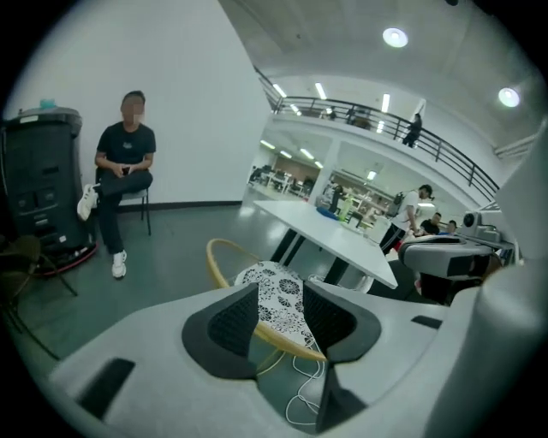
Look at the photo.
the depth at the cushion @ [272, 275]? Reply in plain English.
Approximately 1.9 ft.
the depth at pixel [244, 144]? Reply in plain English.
Approximately 6.8 ft.
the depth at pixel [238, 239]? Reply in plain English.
Approximately 5.1 ft.
